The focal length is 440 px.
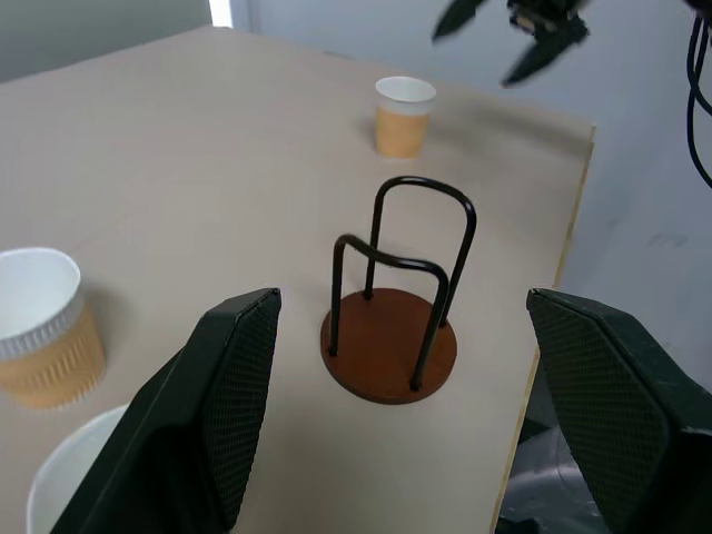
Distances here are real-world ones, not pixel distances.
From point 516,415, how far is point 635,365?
245 millimetres

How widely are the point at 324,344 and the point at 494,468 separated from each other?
0.133 meters

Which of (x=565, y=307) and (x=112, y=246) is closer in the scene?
(x=565, y=307)

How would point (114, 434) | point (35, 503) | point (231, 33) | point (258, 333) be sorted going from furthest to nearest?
1. point (231, 33)
2. point (35, 503)
3. point (258, 333)
4. point (114, 434)

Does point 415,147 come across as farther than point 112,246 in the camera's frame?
Yes

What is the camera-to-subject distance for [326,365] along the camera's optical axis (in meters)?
0.300

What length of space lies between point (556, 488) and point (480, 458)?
188mm

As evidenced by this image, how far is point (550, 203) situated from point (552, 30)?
0.612ft

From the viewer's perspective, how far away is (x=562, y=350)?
0.288ft

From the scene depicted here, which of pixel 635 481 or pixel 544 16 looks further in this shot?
pixel 544 16

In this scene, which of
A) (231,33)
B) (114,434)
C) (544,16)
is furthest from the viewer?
(231,33)

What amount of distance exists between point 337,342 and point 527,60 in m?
0.264

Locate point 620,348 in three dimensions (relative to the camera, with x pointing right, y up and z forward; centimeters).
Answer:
(4.2, -1.3, 7.0)

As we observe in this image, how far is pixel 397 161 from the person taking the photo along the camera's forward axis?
52.4 cm

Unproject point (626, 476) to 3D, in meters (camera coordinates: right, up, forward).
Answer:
(0.041, -0.032, 0.067)

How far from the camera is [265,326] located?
9.2cm

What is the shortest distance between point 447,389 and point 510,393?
0.043 m

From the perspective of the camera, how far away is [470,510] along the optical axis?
9.66 inches

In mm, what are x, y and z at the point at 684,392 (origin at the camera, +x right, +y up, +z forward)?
(47, -18, 62)

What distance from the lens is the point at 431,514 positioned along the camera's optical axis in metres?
0.241

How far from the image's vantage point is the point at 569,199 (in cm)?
49.4

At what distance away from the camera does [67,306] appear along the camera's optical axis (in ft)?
0.741

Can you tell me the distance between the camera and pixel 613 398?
0.228ft
